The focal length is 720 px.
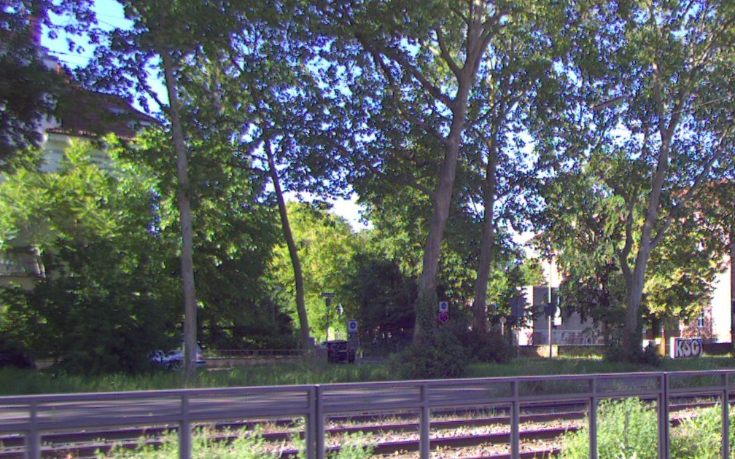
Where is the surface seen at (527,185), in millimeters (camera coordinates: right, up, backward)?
(6885, 1847, -30567)

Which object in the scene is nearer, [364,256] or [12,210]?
[12,210]

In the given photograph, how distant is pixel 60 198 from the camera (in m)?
35.0

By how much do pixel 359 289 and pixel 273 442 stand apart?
45168 mm

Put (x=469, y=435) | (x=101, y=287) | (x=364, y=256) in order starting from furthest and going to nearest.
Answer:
1. (x=364, y=256)
2. (x=101, y=287)
3. (x=469, y=435)

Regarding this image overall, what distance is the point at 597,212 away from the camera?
65135mm

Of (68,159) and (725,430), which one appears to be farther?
(68,159)

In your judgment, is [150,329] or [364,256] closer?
[150,329]

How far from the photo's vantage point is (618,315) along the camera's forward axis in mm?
31606

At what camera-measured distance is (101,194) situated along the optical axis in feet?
121

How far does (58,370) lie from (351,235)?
43.1m

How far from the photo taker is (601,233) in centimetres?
6219

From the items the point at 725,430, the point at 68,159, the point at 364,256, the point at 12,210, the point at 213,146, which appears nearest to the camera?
the point at 725,430

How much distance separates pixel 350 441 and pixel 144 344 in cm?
1350

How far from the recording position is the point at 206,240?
36.8 m

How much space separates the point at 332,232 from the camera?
2423 inches

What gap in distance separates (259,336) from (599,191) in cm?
3523

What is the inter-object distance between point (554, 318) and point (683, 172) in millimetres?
43521

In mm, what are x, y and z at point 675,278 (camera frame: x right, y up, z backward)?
(24024, -3547, -53394)

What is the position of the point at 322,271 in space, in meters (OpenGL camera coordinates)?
(-3.38, -3.27, -57.93)

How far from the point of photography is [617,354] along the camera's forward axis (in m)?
26.9

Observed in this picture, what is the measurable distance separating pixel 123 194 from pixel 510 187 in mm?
18257

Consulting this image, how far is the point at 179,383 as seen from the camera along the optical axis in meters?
19.1
